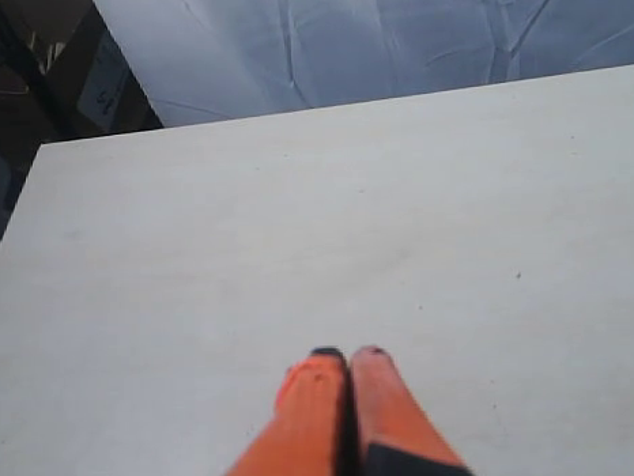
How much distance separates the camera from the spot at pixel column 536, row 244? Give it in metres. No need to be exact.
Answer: 0.55 metres
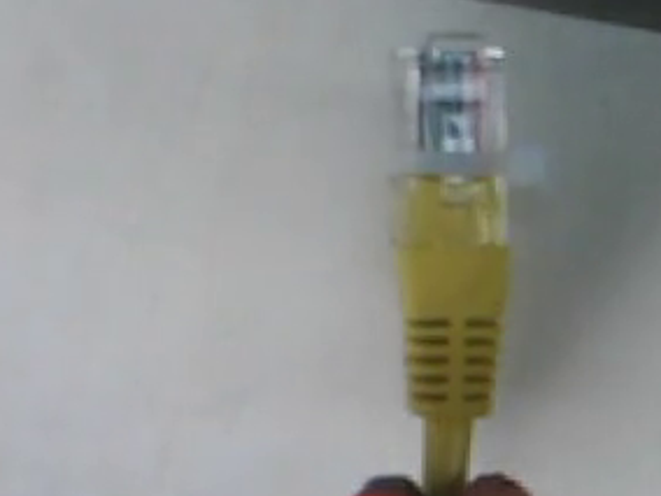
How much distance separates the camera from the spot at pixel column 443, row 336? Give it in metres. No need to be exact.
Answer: 0.12 metres
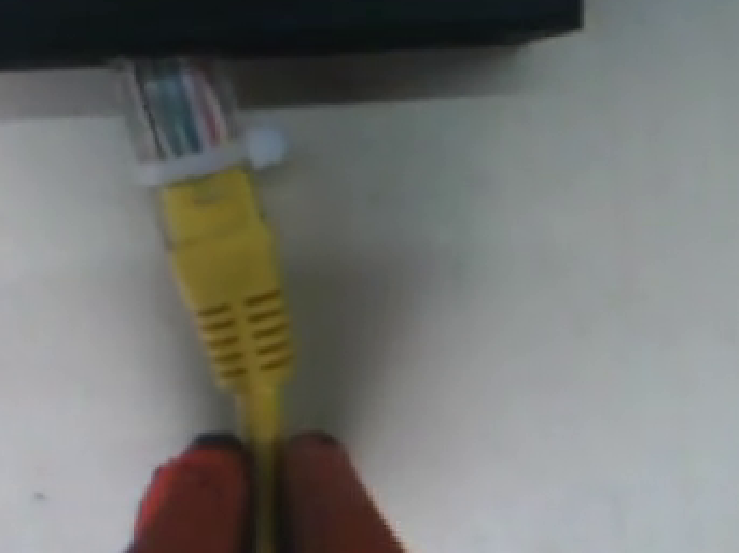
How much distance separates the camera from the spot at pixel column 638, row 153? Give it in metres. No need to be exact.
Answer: 0.12 metres
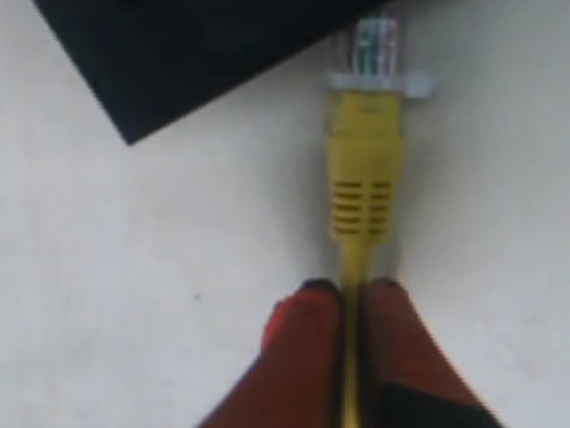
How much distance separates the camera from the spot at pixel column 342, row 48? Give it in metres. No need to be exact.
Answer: 0.12 metres
